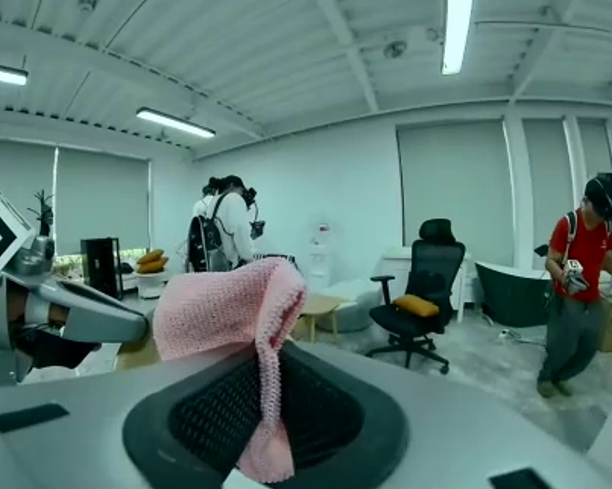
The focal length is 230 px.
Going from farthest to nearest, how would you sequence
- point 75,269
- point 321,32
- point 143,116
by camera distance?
point 75,269, point 143,116, point 321,32

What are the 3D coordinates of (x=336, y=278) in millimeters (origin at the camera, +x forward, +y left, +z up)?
(3428, -455, -509)

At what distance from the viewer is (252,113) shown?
3005 millimetres

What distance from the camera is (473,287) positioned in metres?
2.645

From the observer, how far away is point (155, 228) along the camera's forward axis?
3772mm

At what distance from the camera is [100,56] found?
1.205m

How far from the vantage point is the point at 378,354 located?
1.951 metres

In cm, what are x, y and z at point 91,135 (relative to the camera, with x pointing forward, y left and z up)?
(250.8, 343.0, 173.6)

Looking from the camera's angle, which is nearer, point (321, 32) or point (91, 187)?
point (321, 32)

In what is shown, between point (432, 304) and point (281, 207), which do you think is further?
point (281, 207)

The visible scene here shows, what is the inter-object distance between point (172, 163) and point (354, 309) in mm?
4180

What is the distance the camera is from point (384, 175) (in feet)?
10.096

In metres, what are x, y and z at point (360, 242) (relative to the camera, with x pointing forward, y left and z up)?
(3.267, -0.779, 0.028)

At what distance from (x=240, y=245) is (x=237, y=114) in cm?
260.6

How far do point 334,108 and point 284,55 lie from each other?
1.304 metres

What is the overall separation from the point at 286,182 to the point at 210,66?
6.760 feet

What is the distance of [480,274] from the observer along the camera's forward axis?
236.2 cm

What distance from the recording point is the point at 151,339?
0.594ft

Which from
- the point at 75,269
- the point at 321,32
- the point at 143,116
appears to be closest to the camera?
the point at 321,32

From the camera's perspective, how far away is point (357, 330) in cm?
242.8

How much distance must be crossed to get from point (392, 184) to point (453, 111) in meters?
1.351

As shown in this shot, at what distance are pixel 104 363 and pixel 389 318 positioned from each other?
2204 mm

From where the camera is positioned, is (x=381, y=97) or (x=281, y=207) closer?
(x=381, y=97)
